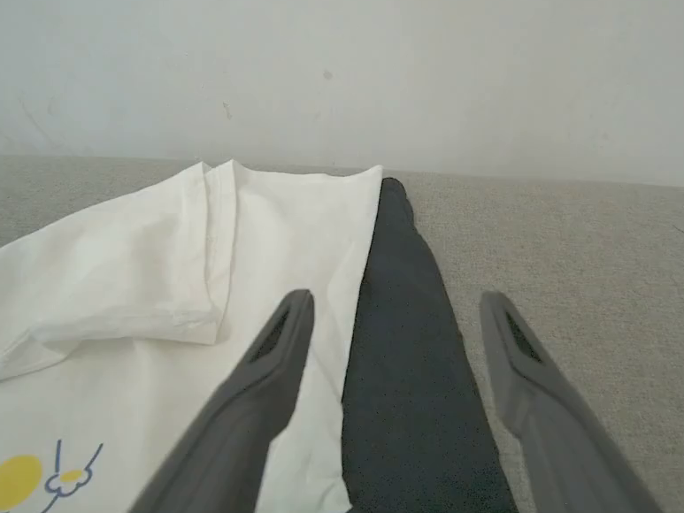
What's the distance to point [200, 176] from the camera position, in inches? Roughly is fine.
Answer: Somewhere near 15 inches.
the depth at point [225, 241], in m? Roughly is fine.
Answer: Approximately 0.31 meters.
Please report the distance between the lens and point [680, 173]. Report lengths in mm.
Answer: It's roughly 475 millimeters from the lens.
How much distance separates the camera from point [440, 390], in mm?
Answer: Estimated at 215 millimeters.
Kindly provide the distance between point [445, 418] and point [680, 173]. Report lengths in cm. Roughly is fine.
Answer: approx 48 centimeters
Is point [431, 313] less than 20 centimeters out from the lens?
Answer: No.
